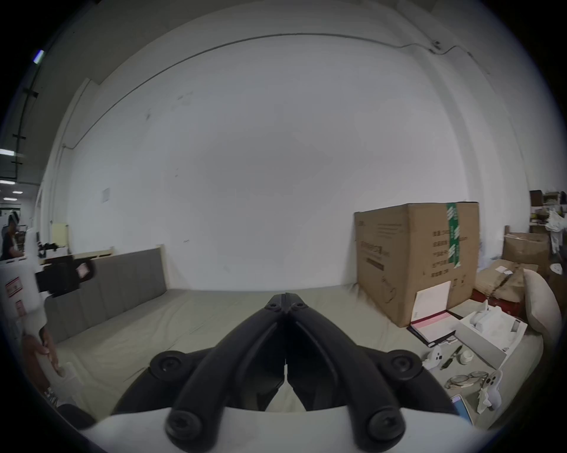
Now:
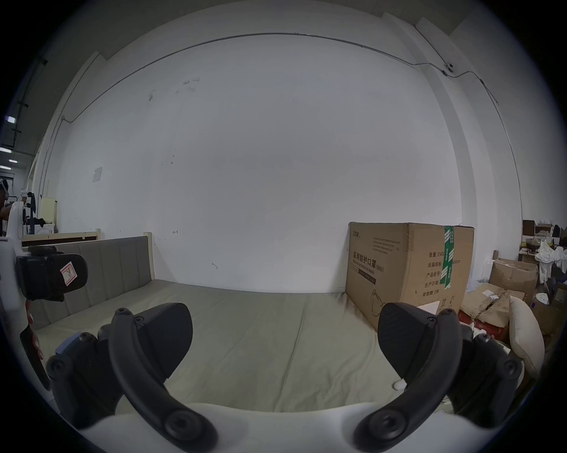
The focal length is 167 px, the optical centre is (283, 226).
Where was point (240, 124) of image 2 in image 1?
[236, 131]
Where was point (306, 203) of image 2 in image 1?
[309, 199]
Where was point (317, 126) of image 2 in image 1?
[310, 123]
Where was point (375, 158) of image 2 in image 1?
[371, 147]
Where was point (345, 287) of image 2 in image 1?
[357, 278]
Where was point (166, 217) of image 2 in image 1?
[176, 228]
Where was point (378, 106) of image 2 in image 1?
[368, 95]
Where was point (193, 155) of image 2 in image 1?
[195, 166]
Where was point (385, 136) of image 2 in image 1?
[379, 124]
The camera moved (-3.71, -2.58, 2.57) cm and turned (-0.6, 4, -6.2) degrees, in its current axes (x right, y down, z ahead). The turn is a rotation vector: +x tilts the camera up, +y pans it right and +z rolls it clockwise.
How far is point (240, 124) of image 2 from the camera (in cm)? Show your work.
In image 1: (236, 131)
Lens distortion: too large to triangulate
Depth ≈ 108.5 cm
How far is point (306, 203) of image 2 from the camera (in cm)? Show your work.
In image 1: (309, 199)
Lens distortion: small
Corrected for the turn = (309, 199) rotated by (0.6, -4, 6.2) degrees = (300, 200)
Parallax in x = 300 - 306 = -6 px, too small to triangulate
Depth ≈ 109.8 cm
